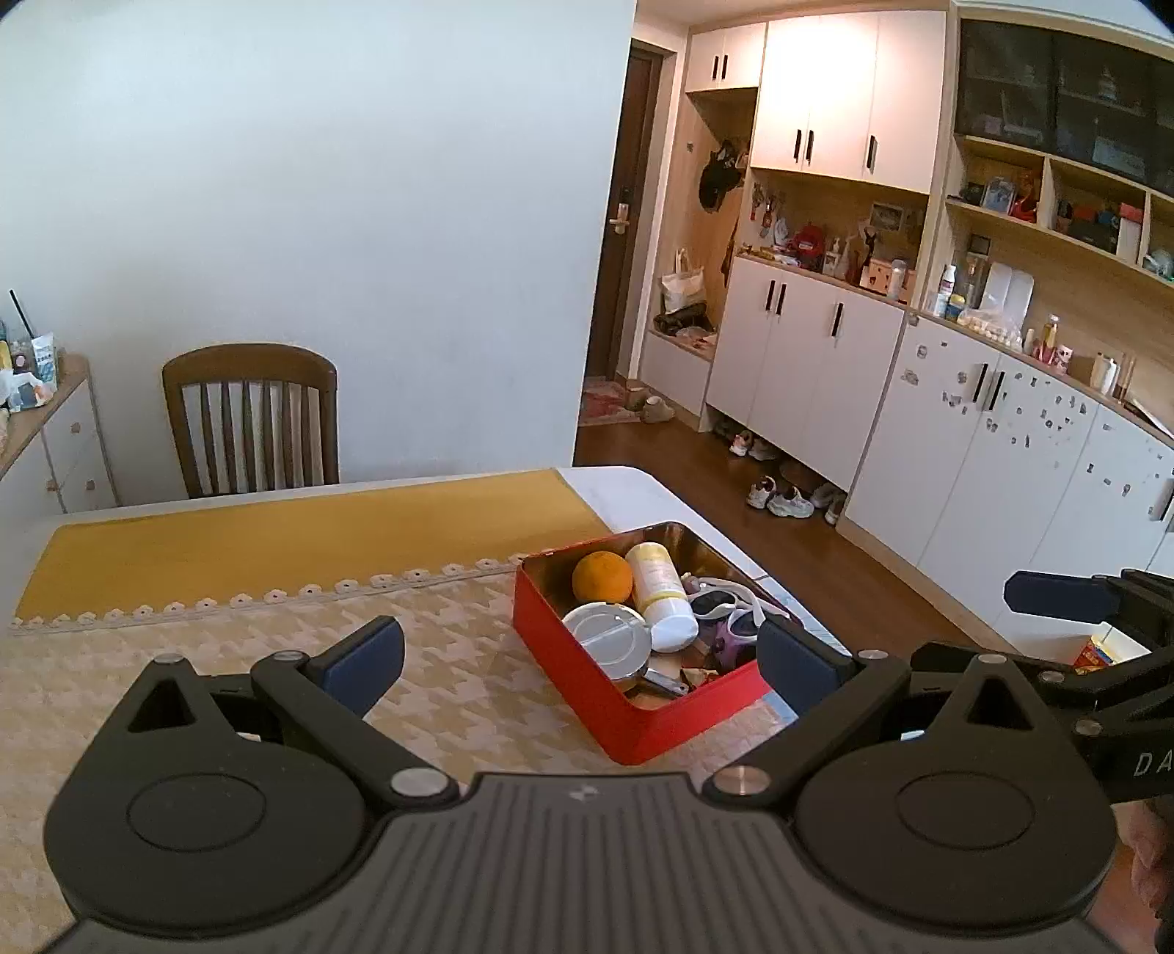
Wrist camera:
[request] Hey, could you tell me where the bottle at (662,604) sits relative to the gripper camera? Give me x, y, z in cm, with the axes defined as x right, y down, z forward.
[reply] (6.6, 9.4, 44.1)
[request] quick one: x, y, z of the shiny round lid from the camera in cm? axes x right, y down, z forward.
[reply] (2.8, 11.3, 41.1)
